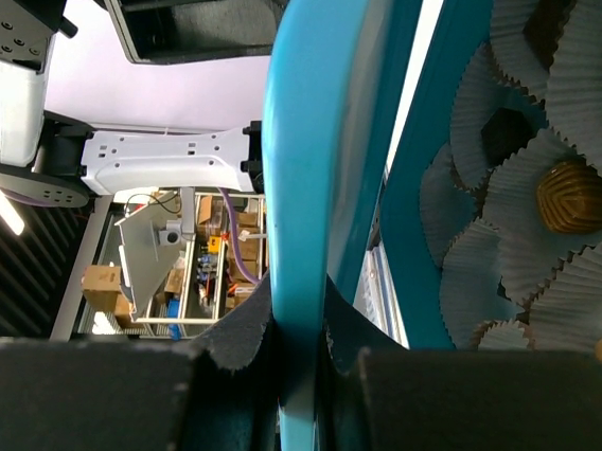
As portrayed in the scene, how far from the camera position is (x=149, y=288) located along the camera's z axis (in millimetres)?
872

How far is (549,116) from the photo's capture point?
0.17 metres

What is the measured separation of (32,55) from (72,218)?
4594 millimetres

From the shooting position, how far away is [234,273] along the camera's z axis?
13.274 feet

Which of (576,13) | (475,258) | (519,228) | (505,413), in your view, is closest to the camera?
(505,413)

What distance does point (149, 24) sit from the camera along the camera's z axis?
0.595ft

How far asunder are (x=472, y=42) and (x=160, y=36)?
15.6 centimetres

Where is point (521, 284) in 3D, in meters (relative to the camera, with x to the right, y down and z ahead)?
(0.099, 0.026, 0.184)

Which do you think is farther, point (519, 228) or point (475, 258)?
point (475, 258)

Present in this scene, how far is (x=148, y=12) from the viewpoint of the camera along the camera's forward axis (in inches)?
7.03

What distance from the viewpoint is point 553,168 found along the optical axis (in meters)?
0.18

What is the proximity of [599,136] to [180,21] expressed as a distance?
6.80 inches

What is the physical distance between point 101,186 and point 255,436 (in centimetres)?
47.5

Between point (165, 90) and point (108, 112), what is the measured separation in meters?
0.14

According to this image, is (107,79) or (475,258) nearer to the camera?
(475,258)

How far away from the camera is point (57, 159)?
46.0cm

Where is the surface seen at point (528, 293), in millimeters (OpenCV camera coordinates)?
(99, 30, 179)

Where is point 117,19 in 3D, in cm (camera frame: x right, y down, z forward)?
(-7.8, -8.7, 17.5)

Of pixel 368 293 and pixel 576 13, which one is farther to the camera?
pixel 368 293

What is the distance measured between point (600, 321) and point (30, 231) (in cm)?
448.1

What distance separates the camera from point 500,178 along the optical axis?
0.19 metres

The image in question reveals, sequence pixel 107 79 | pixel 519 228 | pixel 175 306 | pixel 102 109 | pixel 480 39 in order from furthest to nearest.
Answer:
pixel 175 306
pixel 102 109
pixel 107 79
pixel 480 39
pixel 519 228

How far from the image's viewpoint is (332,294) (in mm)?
113
